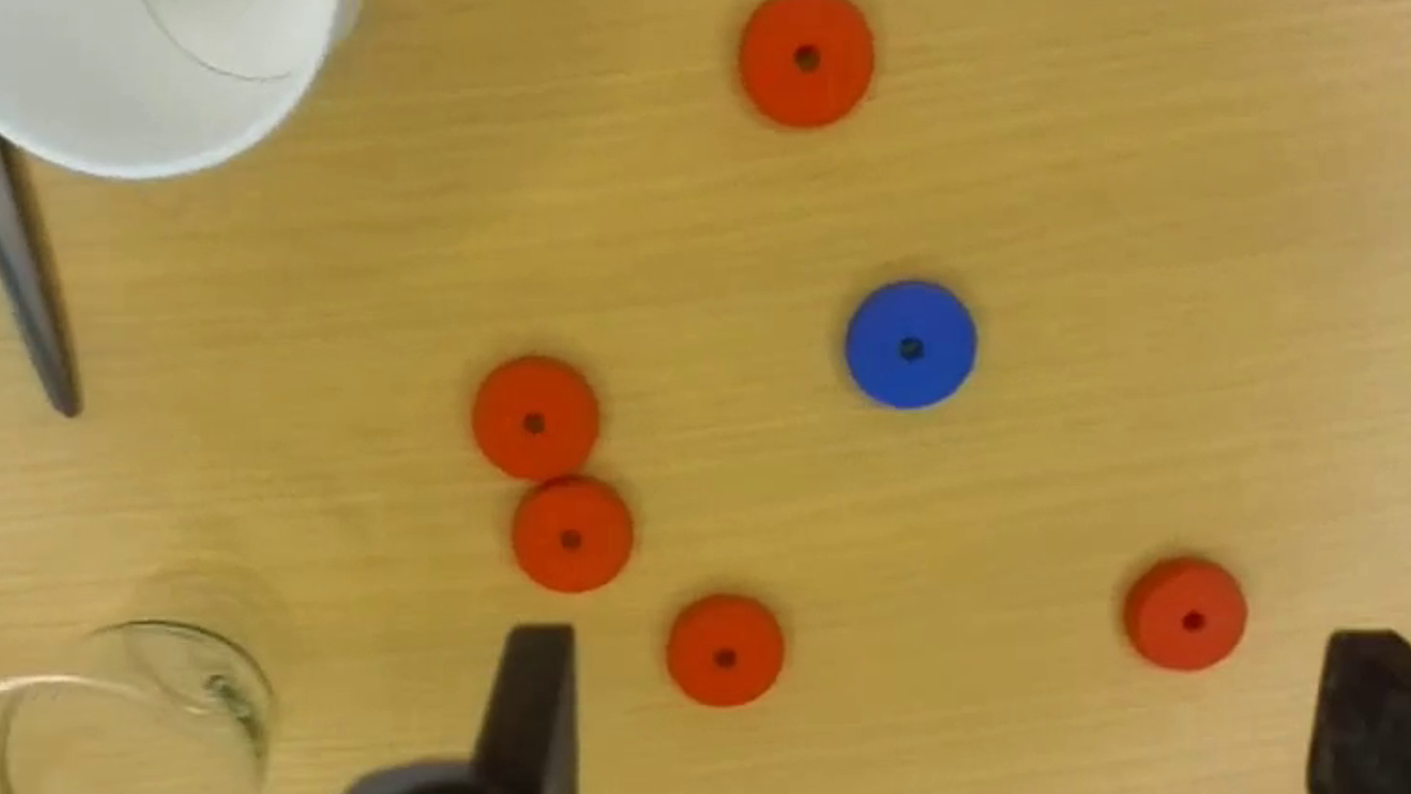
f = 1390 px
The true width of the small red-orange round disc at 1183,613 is 3.8 centimeters.
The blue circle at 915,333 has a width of 3.8 centimeters.
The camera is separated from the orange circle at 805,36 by 37.5 centimeters.
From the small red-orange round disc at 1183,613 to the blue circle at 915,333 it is 12.7 centimeters.
